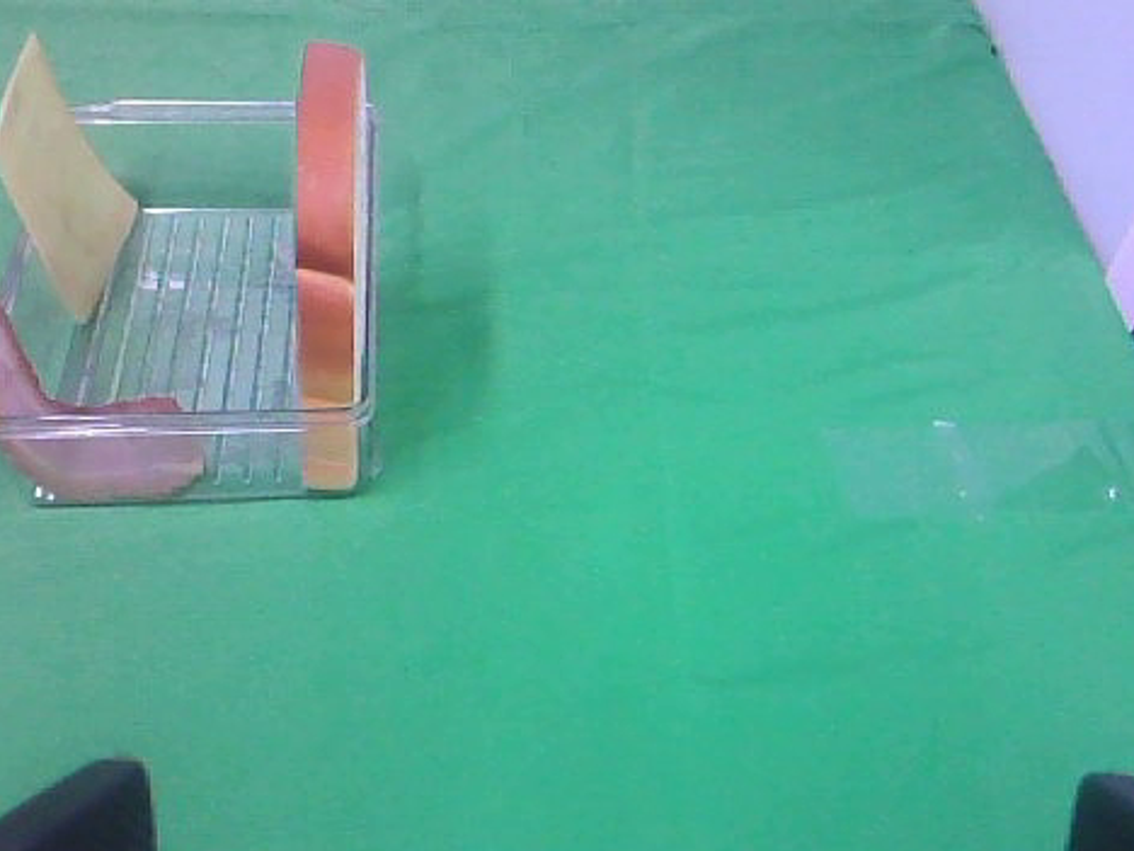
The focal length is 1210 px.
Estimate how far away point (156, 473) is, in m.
0.43
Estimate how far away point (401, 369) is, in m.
0.49
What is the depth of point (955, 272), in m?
0.55
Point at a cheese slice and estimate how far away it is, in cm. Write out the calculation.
Position in the image: (56, 178)
Endpoints: (10, 75), (110, 275)
Apparent span = sqrt((110 - 10)^2 + (275 - 75)^2) = 224 px
Real span ≈ 8.8 cm
Depth = focal length * real span / apparent span = 1210 * 8.8 / 224 = 47.5 cm
